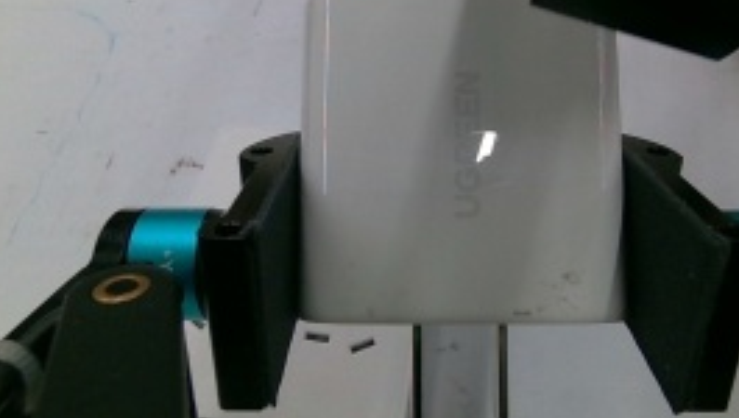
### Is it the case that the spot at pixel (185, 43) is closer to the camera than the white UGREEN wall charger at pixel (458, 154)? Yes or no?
No

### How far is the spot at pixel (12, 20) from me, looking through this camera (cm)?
31 cm

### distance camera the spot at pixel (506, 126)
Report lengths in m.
0.08 m

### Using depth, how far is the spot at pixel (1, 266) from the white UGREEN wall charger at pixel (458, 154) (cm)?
22 cm

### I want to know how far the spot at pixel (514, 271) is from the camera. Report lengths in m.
0.08 m

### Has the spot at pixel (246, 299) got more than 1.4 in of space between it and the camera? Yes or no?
Yes

